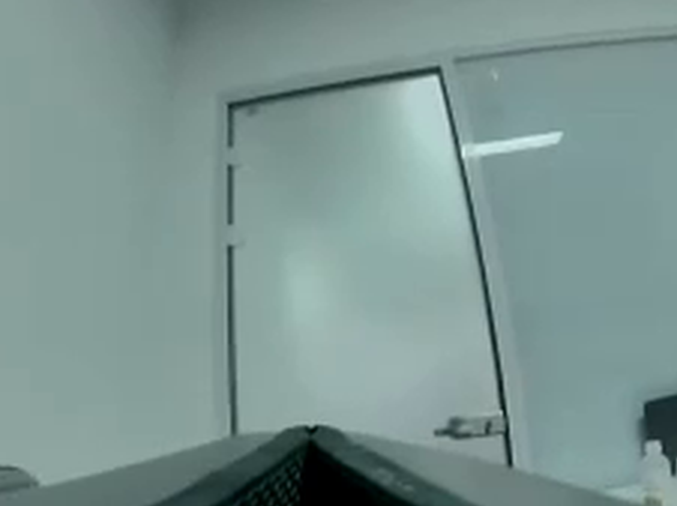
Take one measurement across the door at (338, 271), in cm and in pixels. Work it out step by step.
Real size ≈ 85.7 cm
Endpoints: (229, 278), (480, 264)
Size in pixels = sqrt((480 - 229)^2 + (278 - 264)^2) = 251 px
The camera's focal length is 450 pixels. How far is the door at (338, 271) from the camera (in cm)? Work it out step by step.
Depth = focal length * real size / size in pixels = 450 * 85.7 / 251 = 153.6 cm
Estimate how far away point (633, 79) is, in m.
1.500
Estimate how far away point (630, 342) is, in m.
1.228
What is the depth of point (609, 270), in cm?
131.3
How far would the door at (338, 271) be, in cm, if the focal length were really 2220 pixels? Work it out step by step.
Depth = focal length * real size / size in pixels = 2220 * 85.7 / 251 = 758.0 cm
